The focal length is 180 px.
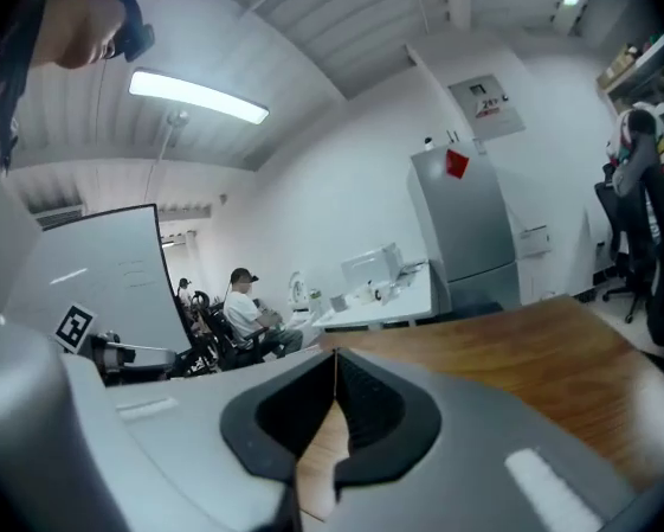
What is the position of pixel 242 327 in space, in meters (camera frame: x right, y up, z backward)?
(-0.826, -0.565, -1.503)

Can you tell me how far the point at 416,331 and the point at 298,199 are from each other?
84.60 inches

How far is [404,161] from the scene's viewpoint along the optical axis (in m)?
1.515

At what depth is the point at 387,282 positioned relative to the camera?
3.092 ft

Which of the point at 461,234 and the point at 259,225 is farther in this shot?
the point at 259,225

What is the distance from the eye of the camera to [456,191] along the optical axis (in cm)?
94.1

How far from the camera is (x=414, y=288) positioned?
93.9 cm

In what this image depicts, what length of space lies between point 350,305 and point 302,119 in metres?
2.463

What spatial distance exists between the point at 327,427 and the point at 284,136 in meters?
2.997

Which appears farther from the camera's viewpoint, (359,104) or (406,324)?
(359,104)

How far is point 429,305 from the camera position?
0.679m

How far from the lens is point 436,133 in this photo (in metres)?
1.297

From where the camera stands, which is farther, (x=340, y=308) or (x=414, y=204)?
(x=414, y=204)

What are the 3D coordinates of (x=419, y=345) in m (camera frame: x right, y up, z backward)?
(0.272, -0.248, -0.498)

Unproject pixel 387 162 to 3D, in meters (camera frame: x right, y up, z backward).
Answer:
(0.553, 1.030, -1.601)

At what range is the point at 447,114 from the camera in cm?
118.7

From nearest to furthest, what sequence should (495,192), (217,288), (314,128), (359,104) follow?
1. (495,192)
2. (359,104)
3. (314,128)
4. (217,288)

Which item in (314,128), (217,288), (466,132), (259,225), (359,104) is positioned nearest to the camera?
(466,132)

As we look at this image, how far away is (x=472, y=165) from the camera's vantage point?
869 mm

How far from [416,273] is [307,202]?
160.8cm

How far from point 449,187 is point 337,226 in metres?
1.277

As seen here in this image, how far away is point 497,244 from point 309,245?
1963mm

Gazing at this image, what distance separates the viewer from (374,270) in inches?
42.61
